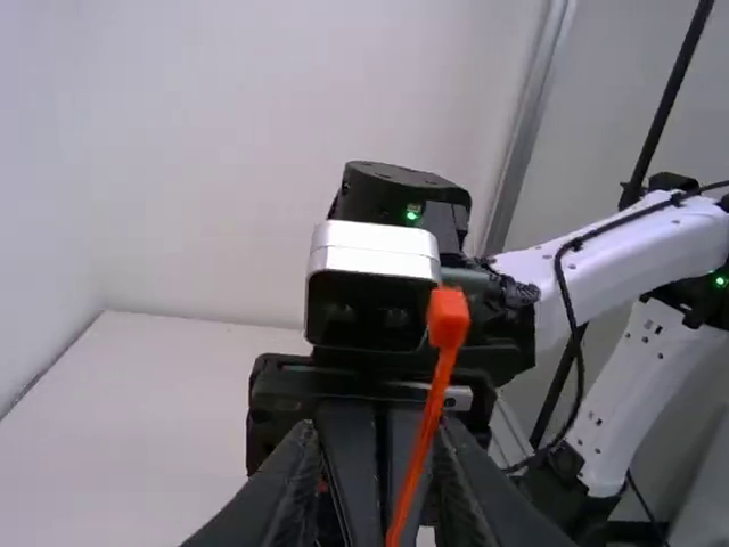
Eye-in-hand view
**Depth reading at the surface at (578, 210)?
(A) 195.3 centimeters
(B) 90.8 centimeters**
B

**Given the surface at (676, 303) and the surface at (712, 76), return the one closer to the camera.
(A) the surface at (676, 303)
(B) the surface at (712, 76)**
A

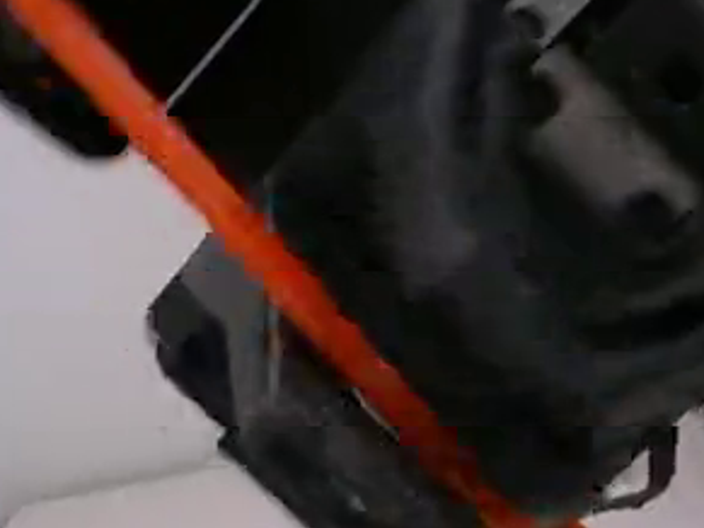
**Depth reading at the surface at (422, 347)?
(A) 6.5 centimeters
(B) 12.6 centimeters**
B

**Given the surface at (143, 403) and the surface at (231, 156), return the one closer to the camera.
(A) the surface at (231, 156)
(B) the surface at (143, 403)**
A

